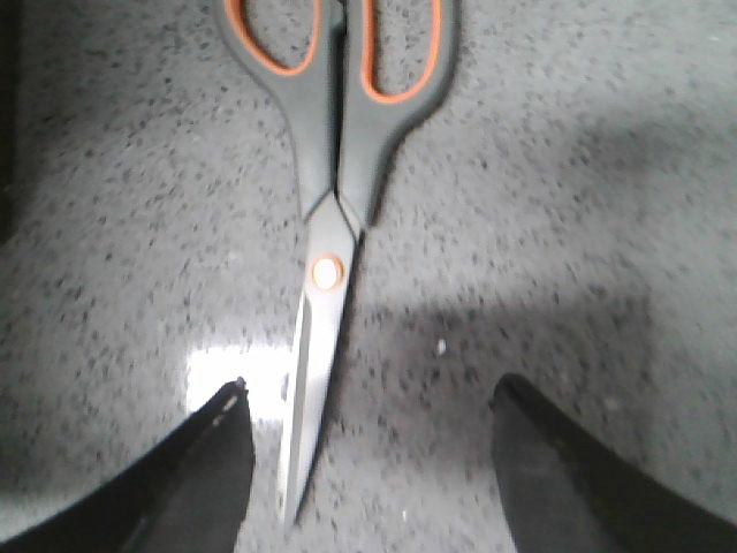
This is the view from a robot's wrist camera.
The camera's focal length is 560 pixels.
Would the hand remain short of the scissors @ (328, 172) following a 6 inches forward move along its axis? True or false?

False

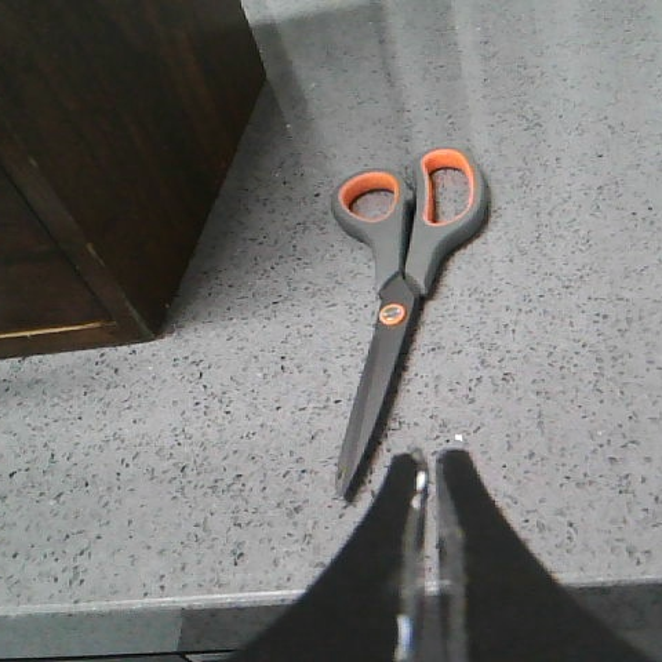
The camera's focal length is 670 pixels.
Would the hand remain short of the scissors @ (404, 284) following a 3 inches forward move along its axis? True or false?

True

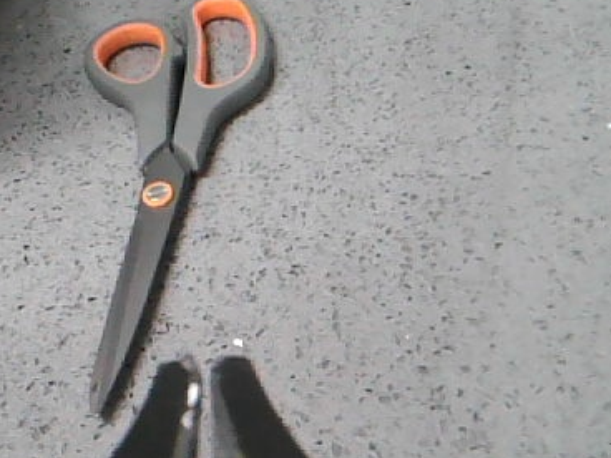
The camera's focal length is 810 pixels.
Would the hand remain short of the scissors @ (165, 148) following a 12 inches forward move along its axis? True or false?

False

